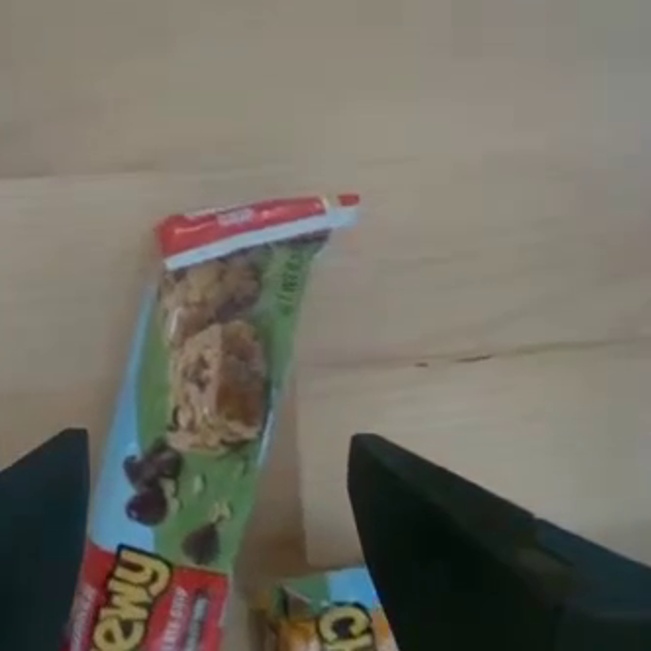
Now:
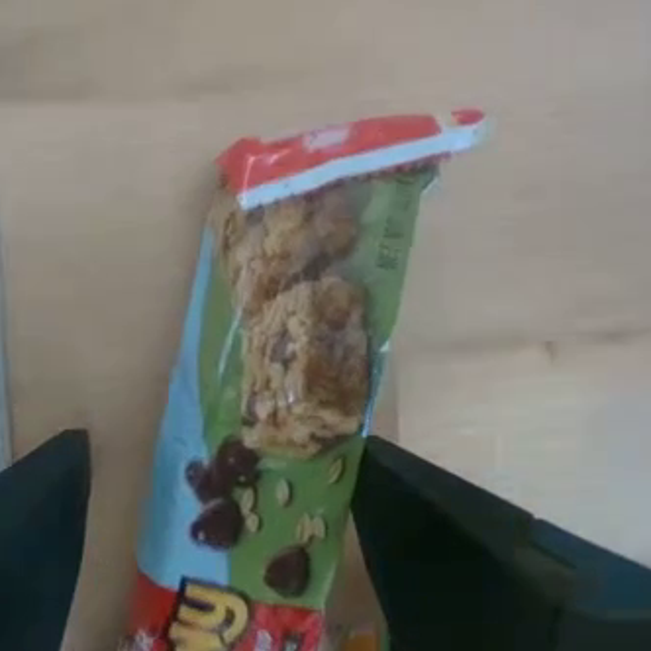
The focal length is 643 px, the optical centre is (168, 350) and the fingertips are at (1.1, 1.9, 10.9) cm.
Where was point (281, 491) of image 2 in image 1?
[196, 482]
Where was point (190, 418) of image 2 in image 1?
[129, 422]
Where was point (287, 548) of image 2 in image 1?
[200, 525]
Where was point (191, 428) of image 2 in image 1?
[129, 430]
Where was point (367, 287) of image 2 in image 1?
[267, 328]
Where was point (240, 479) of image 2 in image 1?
[165, 472]
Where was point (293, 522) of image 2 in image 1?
[205, 506]
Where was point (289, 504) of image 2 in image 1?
[202, 492]
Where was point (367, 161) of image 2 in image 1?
[266, 235]
